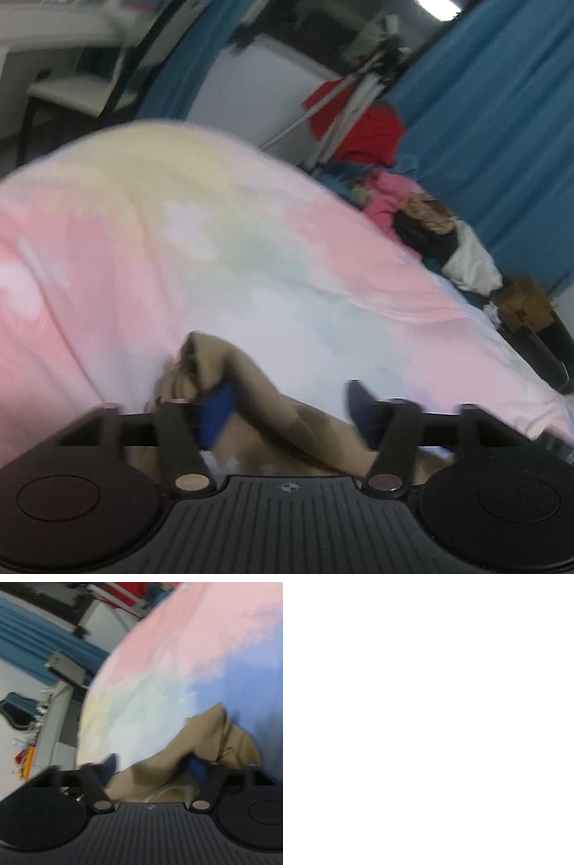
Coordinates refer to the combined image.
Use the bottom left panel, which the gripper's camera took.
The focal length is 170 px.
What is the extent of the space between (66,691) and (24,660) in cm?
81.0

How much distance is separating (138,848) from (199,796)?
0.035m

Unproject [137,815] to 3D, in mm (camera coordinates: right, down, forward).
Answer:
(-2, 33, 53)

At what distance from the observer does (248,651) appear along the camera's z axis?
14.6 cm

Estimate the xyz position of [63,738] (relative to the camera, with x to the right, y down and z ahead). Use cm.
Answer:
(-66.8, 13.2, 132.7)

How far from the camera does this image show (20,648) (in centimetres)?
142.4

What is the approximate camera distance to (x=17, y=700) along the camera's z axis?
1415 mm

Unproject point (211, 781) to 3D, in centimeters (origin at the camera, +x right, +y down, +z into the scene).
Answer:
(3.3, 2.8, 7.2)

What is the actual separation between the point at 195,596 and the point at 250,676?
9.50 inches

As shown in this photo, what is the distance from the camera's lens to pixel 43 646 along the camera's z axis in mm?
1443

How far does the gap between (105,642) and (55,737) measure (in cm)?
114.2

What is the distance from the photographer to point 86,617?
138.5 centimetres

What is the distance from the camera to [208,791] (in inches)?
2.54

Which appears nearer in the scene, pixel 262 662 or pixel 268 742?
pixel 268 742

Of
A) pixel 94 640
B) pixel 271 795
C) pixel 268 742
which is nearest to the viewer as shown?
pixel 271 795

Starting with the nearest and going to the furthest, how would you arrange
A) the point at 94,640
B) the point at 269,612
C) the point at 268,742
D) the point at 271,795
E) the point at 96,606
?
1. the point at 271,795
2. the point at 268,742
3. the point at 269,612
4. the point at 96,606
5. the point at 94,640

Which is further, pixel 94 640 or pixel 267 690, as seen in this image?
pixel 94 640

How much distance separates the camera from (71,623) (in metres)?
1.468

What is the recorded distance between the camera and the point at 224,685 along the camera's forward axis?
159 millimetres

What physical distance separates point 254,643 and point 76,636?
1778 millimetres

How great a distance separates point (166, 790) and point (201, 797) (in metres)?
0.060

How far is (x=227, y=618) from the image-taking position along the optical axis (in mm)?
183
